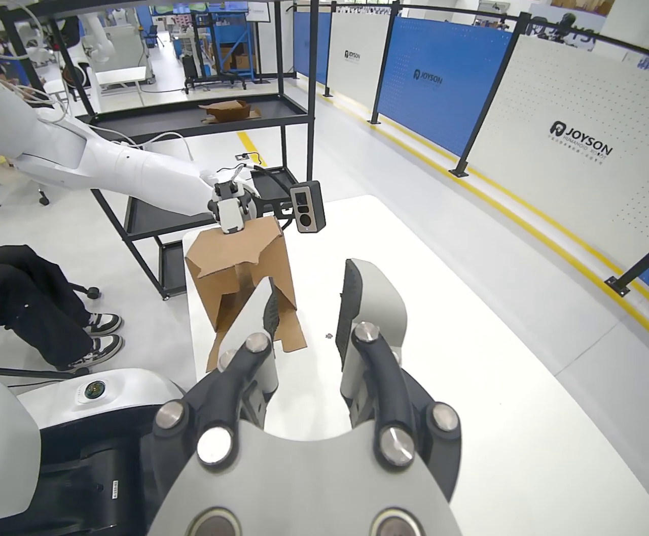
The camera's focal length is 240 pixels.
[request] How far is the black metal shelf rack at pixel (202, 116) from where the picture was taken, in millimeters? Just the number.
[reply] 880
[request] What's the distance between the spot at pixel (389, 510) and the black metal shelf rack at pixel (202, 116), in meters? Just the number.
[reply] 1.112
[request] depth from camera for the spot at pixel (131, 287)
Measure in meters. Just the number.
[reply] 1.163
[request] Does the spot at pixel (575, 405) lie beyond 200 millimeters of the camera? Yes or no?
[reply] Yes.
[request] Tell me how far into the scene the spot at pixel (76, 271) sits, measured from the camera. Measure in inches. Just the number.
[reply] 47.5
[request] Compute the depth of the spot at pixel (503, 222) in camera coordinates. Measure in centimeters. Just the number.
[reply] 172.8
